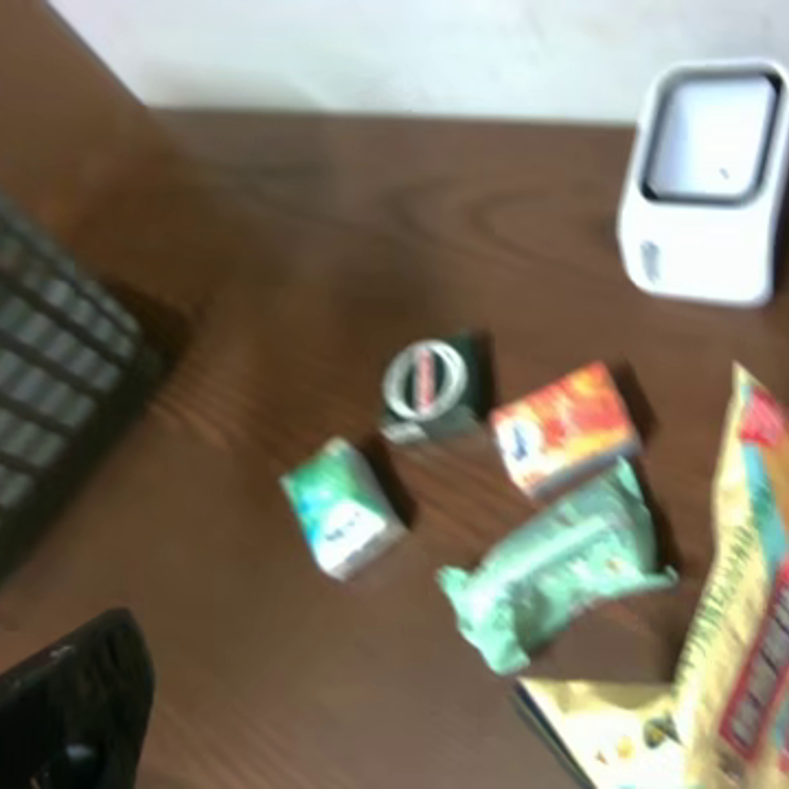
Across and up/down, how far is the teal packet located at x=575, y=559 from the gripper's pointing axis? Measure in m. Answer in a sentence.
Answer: Go 0.042m to the right and 0.153m down.
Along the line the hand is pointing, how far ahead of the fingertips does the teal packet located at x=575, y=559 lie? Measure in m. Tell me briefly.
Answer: About 0.217m.
